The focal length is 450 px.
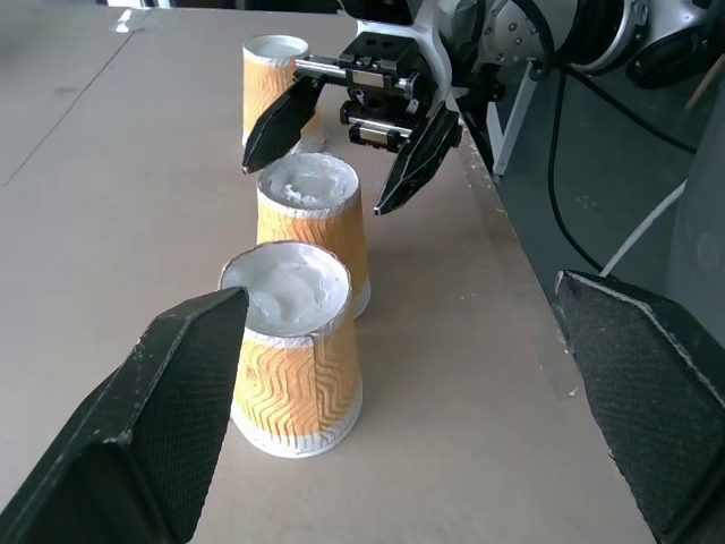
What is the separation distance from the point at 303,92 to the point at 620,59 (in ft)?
0.706

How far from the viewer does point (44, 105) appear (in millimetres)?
422

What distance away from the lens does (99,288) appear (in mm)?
278

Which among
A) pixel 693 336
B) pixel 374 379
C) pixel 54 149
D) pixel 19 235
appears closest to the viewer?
pixel 693 336

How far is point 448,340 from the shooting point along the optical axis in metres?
0.266

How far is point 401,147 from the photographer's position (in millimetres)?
241

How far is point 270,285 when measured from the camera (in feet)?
0.597

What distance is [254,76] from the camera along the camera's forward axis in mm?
334

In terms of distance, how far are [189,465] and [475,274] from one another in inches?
10.17

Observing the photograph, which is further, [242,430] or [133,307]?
[133,307]

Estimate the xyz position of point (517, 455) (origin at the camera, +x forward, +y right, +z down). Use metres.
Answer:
(0.221, 0.077, 0.091)

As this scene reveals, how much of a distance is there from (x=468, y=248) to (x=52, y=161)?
0.344 meters

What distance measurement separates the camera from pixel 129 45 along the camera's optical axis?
0.526 m

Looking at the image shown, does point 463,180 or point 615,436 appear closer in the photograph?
point 615,436

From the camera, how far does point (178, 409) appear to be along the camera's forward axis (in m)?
0.067

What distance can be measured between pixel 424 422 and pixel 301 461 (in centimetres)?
6.5

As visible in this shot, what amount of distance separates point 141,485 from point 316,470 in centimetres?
16.6

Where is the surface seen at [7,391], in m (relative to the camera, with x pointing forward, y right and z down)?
(0.228, -0.185, 0.062)

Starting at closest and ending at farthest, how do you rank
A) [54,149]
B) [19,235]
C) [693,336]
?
[693,336] → [19,235] → [54,149]

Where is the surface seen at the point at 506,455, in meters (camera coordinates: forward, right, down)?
(0.221, 0.072, 0.091)

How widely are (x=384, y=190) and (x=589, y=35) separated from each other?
0.191 meters

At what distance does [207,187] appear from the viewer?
353mm

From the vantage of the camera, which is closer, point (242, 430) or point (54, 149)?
point (242, 430)
